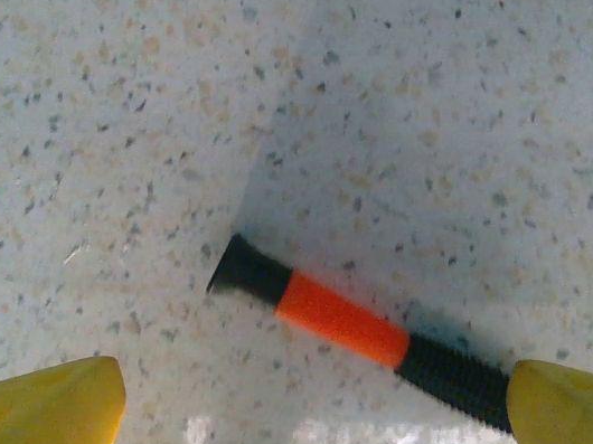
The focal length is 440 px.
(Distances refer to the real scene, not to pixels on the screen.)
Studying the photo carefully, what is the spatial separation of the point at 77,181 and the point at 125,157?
14 millimetres

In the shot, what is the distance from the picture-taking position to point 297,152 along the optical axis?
10.4 cm

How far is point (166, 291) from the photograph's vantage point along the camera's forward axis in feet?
0.371

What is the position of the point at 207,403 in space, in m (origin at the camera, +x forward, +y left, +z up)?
(0.119, 0.024, -0.049)

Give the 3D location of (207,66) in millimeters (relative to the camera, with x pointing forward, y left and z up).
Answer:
(101, 21, 36)

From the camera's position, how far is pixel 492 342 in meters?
0.110

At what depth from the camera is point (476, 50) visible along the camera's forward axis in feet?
0.316

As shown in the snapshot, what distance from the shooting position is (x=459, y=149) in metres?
0.101

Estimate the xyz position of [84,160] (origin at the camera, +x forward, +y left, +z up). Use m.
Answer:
(0.108, 0.052, 0.015)

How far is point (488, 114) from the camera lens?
0.324ft

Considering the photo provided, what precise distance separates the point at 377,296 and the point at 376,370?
0.021 m

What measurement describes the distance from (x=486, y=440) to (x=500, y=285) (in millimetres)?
44

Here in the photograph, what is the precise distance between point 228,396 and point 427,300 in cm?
5.9

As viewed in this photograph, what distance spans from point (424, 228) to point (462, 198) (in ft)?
0.037

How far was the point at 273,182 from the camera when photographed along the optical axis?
0.346ft

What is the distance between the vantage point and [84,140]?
0.350 ft

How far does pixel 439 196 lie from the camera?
103mm

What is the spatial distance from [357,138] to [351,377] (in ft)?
0.203
